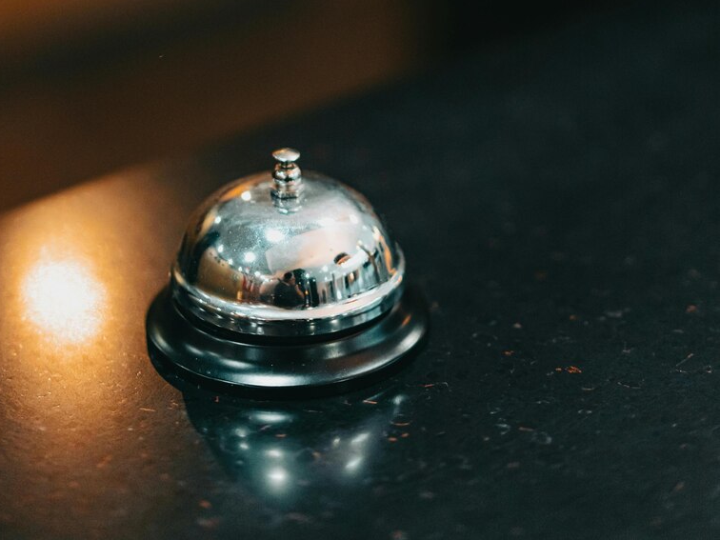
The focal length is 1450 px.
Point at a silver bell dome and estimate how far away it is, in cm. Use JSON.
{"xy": [286, 255], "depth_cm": 42.5}
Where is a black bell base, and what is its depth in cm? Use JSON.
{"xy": [284, 354], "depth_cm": 43.1}
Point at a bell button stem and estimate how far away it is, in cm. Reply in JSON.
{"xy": [286, 176], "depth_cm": 44.1}
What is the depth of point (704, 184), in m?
0.578
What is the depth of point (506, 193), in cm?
57.3
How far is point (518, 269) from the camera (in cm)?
51.0
